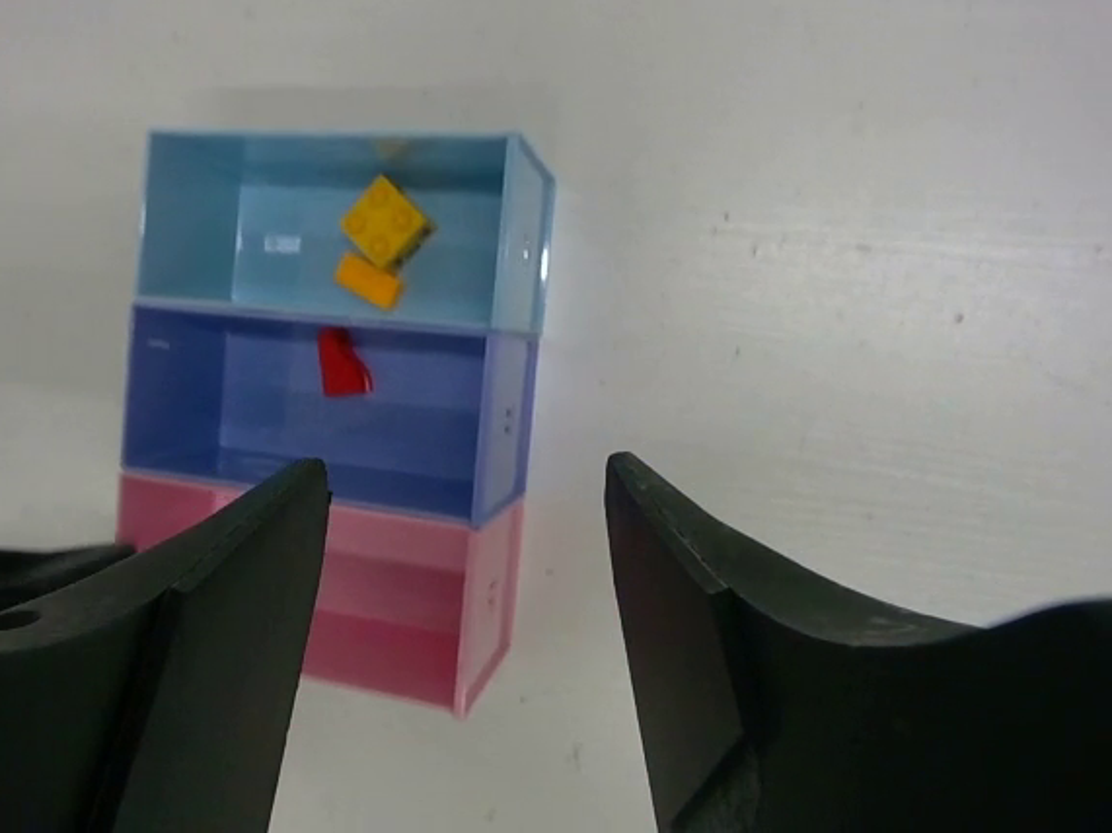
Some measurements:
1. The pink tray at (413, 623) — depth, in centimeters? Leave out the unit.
37.0
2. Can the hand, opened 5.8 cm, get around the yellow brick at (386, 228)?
Yep.
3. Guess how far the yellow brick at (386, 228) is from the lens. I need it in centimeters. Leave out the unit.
35.0
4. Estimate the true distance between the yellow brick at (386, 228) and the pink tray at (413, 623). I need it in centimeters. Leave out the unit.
18.8
